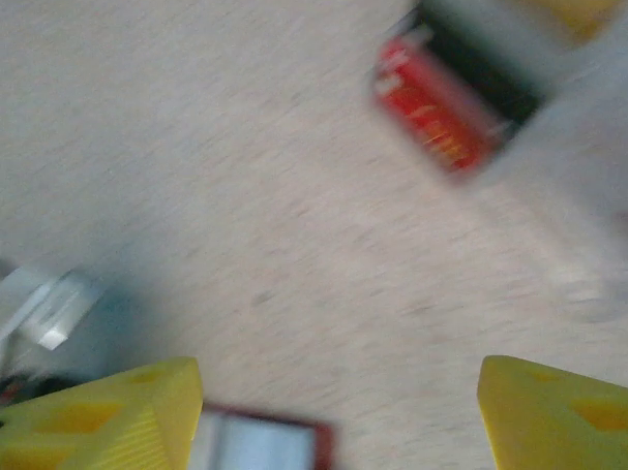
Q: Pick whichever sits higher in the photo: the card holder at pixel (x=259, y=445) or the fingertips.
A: the fingertips
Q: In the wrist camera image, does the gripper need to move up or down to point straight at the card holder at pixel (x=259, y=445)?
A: down
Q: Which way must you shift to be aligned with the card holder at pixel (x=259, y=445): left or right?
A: left
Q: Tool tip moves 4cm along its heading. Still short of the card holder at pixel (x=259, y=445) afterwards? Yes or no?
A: yes
